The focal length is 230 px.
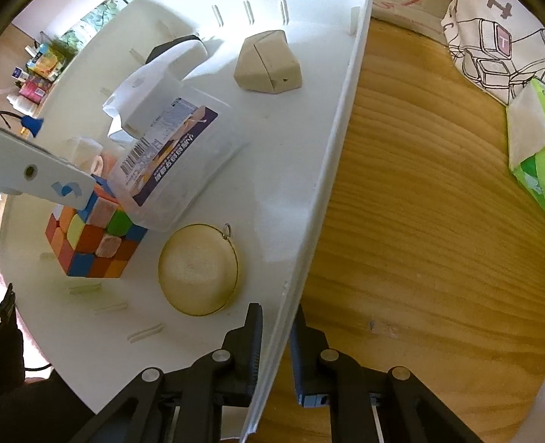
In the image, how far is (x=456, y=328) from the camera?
0.350 feet

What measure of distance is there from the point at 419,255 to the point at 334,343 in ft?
0.248

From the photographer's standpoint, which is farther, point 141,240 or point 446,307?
point 141,240

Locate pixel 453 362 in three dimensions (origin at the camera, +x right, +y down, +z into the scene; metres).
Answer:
(0.126, 0.092, 0.101)

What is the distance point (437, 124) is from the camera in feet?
0.445

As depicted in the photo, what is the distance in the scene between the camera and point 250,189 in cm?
14.9

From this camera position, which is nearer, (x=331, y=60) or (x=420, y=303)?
(x=420, y=303)

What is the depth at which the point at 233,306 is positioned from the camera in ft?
0.446

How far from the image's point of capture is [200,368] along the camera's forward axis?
6.4 centimetres

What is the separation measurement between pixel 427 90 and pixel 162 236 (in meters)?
0.242

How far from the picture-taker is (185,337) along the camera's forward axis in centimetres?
13.5

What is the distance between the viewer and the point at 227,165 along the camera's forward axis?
0.506 ft

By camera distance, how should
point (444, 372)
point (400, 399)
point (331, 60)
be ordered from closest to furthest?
point (400, 399) < point (444, 372) < point (331, 60)

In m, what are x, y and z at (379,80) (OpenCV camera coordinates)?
(0.086, -0.119, 0.151)

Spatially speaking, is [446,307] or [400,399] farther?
[446,307]

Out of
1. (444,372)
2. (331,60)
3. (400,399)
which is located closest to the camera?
(400,399)

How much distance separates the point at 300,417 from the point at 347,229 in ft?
0.424

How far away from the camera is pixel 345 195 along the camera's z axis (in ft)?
0.457

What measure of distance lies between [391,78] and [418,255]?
0.145 meters

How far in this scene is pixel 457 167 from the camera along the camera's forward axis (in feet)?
0.417

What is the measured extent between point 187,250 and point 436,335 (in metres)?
0.169

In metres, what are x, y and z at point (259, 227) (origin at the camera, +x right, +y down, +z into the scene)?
(-0.008, 0.003, 0.144)
